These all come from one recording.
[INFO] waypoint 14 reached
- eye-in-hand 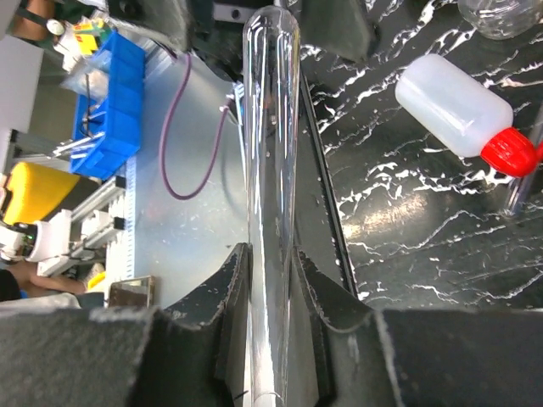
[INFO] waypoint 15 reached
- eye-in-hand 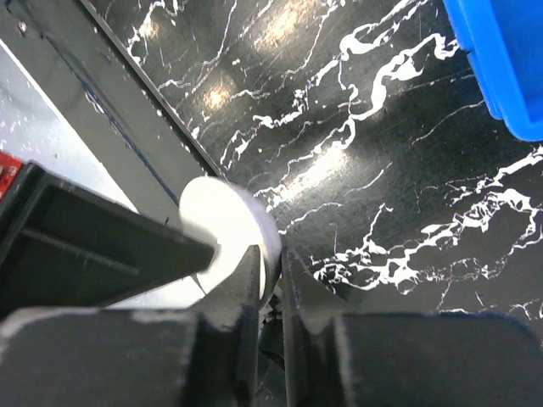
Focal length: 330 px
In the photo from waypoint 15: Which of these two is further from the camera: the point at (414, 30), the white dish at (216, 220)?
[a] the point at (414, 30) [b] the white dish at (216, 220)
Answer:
[a]
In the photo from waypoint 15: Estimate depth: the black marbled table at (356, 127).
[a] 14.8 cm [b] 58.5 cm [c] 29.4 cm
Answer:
[c]
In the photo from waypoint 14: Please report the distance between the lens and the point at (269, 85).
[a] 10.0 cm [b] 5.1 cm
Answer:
[a]
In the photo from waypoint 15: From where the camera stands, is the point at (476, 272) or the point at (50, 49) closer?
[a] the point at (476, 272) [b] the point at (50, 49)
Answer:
[a]
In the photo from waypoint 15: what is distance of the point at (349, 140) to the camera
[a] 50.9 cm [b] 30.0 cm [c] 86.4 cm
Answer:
[b]
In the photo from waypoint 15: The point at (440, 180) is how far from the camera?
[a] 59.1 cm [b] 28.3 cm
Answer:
[b]
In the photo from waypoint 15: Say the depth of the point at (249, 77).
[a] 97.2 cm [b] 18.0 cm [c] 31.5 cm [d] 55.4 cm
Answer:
[c]
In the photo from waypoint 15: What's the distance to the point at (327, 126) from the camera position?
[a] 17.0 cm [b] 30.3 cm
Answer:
[b]
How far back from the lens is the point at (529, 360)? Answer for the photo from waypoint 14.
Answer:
3.1 cm.
